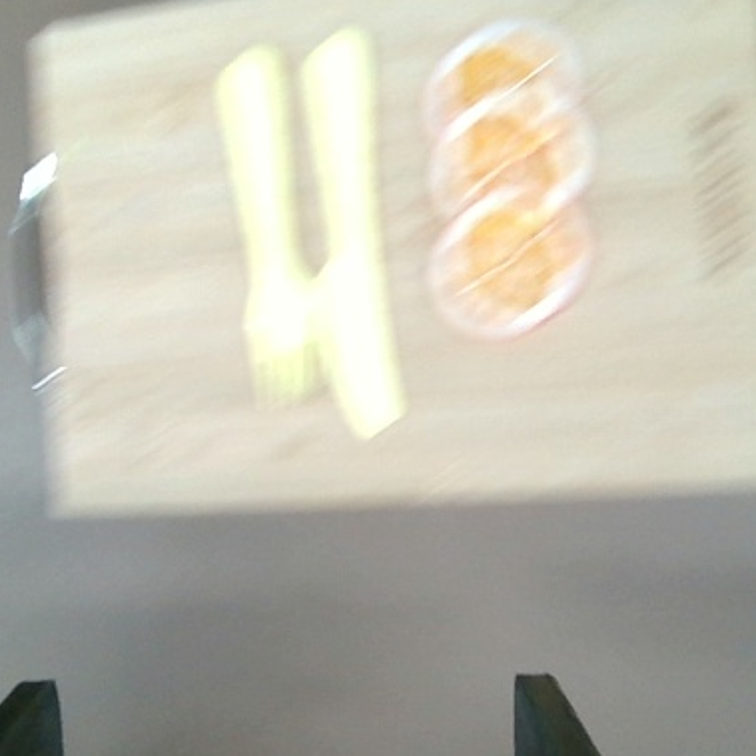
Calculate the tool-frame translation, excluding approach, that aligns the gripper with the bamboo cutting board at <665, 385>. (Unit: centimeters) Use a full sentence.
The sideways and vertical offset from the gripper's axis to the bamboo cutting board at <665, 385> is 14.8 centimeters to the right and 5.1 centimeters up.
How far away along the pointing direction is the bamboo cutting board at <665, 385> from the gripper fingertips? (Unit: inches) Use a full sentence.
The forward offset of the bamboo cutting board at <665, 385> from the gripper's fingertips along the gripper's pointing direction is 6.5 inches.
